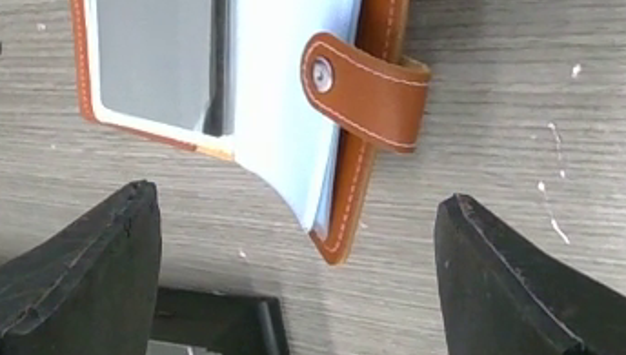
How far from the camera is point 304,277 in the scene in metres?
0.298

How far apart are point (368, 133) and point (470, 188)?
7.2cm

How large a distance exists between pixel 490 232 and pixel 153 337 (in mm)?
205

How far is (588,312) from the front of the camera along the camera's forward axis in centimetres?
8.8

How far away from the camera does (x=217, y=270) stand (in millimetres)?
318

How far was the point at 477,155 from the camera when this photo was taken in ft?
0.807

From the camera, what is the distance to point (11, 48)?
1.079 ft

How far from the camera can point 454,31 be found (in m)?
0.234

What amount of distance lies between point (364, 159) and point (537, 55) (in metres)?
0.062

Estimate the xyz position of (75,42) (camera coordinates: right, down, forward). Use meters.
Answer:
(-0.093, -0.053, 0.305)

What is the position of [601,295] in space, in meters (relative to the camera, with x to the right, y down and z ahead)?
(0.034, 0.014, 0.095)

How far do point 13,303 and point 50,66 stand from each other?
0.251m

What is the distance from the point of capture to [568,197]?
0.237 meters

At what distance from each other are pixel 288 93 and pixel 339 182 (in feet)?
0.115

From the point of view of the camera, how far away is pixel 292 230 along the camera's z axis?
29.3cm

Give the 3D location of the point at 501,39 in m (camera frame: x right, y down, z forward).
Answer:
(0.055, -0.041, 0.228)

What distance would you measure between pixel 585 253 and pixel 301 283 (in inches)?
4.17

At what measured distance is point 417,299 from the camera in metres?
0.277
